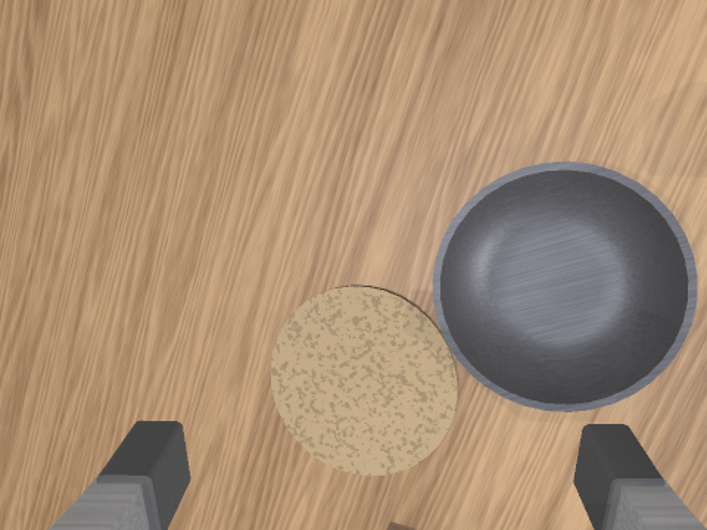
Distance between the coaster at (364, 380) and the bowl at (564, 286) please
Roughly 9.8 centimetres.
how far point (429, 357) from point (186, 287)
Roughly 12.6 centimetres.
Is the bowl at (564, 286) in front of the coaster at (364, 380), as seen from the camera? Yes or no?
Yes.
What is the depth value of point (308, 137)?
Roughly 24.3 centimetres.
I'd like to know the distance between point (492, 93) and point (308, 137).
Roughly 8.3 centimetres.
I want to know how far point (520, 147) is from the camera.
Roughly 21.4 centimetres.
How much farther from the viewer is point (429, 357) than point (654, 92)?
Roughly 3.7 centimetres.
